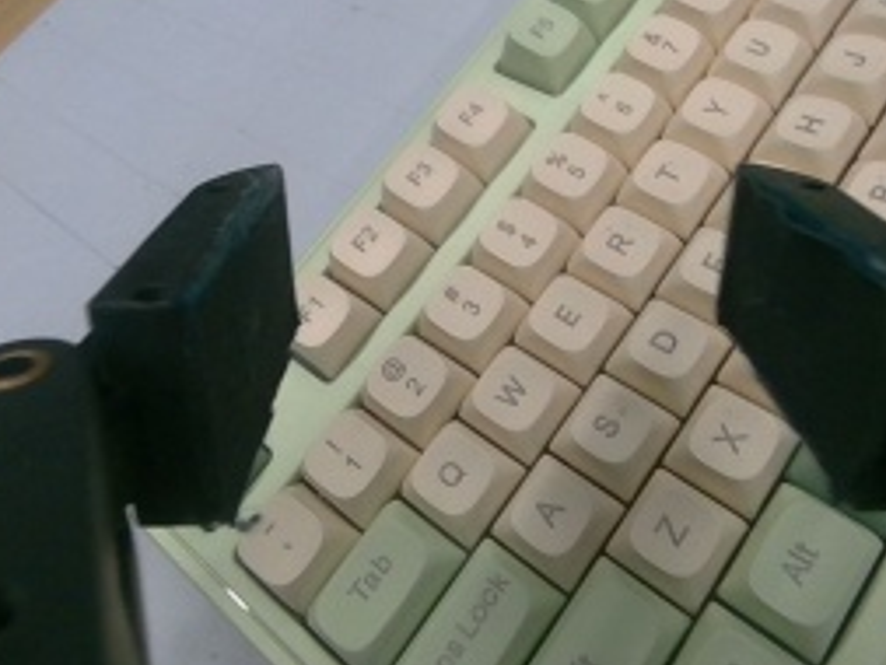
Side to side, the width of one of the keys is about 0.016 metres.
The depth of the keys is 0.149 metres.
